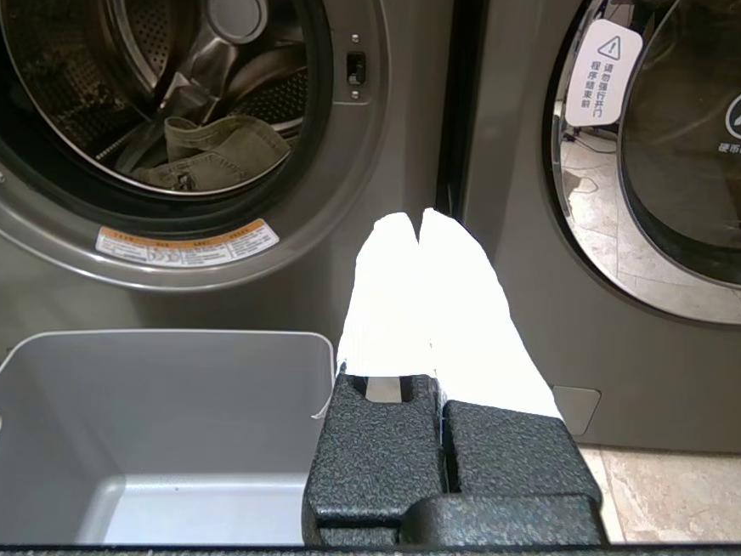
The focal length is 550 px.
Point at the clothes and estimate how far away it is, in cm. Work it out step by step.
Location: (220, 149)
Endpoints: (210, 124), (212, 190)
Span in pixels = sqrt((212 - 210)^2 + (190 - 124)^2) = 66 px
Real span ≈ 9.7 cm
Depth = focal length * real span / span in pixels = 550 * 9.7 / 66 = 80.8 cm
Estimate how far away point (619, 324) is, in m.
0.73
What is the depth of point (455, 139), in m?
0.65
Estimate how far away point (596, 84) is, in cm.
53.9
